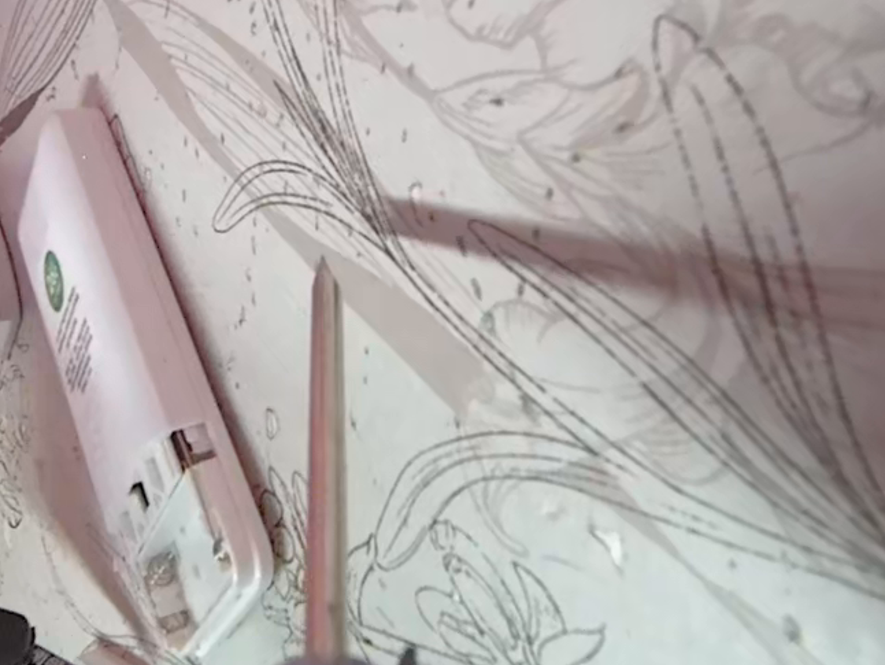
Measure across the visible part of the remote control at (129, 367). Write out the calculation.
Real size ≈ 12.8 cm
Opposite edges: (52, 127), (219, 642)
Size in pixels = √((219 − 52)² + (642 − 127)²) = 541 px
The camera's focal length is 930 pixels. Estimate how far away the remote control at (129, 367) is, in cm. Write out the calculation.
Distance from the camera = focal length × real size ÷ size in pixels = 930 × 12.8 ÷ 541 = 22.0 cm
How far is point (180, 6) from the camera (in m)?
0.21
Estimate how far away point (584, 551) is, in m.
0.13
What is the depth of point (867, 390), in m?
0.10
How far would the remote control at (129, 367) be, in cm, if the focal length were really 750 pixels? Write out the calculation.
Distance from the camera = focal length × real size ÷ size in pixels = 750 × 12.8 ÷ 541 = 17.7 cm
